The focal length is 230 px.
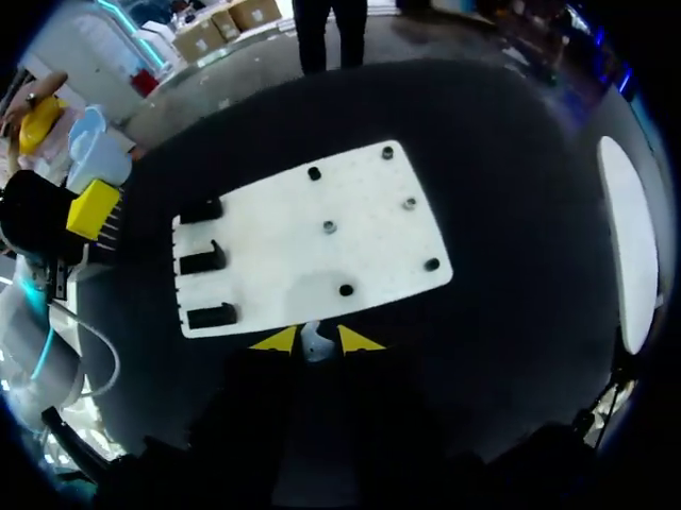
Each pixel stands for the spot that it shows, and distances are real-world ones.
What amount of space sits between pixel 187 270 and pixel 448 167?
0.303 m

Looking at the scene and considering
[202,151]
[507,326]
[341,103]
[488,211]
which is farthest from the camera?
[202,151]

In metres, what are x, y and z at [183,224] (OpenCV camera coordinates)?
(-0.184, -0.030, 0.246)

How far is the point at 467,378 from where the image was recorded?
0.161 meters

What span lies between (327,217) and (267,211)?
64 millimetres

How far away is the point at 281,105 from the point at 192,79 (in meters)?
2.658

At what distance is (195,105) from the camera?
56.68 inches

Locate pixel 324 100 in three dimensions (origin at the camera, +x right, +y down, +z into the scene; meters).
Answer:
(-0.005, -0.201, 0.259)

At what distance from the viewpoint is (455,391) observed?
0.526 ft

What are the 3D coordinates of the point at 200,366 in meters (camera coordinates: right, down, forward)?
(-0.148, 0.139, 0.207)

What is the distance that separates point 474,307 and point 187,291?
12.12 inches

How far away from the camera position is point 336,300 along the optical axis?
0.198m

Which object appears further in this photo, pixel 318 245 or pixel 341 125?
pixel 341 125

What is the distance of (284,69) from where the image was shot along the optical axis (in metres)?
1.323

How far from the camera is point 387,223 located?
20.3 centimetres

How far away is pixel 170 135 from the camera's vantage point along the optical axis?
140.0 cm

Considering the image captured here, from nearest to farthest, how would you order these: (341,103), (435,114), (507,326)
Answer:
1. (507,326)
2. (435,114)
3. (341,103)

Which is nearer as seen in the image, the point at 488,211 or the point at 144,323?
the point at 488,211

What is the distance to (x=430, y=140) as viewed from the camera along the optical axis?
0.720 feet

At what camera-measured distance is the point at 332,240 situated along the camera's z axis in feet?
0.686

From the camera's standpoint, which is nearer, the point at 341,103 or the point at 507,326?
the point at 507,326

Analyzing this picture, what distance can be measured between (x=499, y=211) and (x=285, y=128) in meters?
0.274

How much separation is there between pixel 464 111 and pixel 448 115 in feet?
0.104
